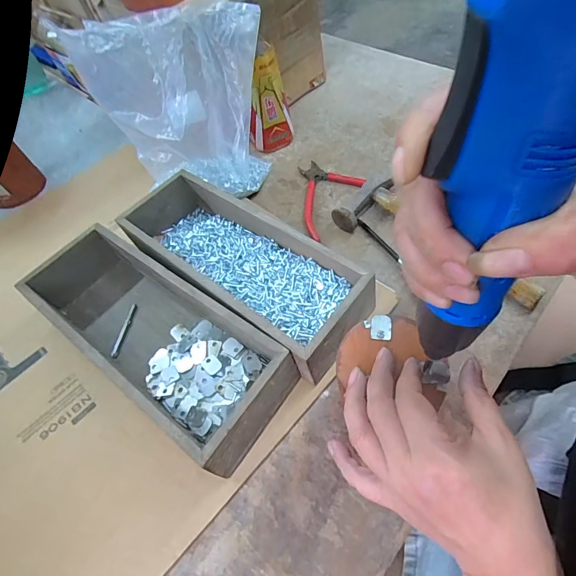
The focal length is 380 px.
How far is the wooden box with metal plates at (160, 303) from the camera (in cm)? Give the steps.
Opposite edges: (69, 244), (263, 429)
True size ≈ 26.0 cm
Size in pixels = √((263 − 69)² + (429 − 244)²) = 268 px
Depth = focal length × true size ÷ size in pixels = 380 × 26.0 ÷ 268 = 36.9 cm
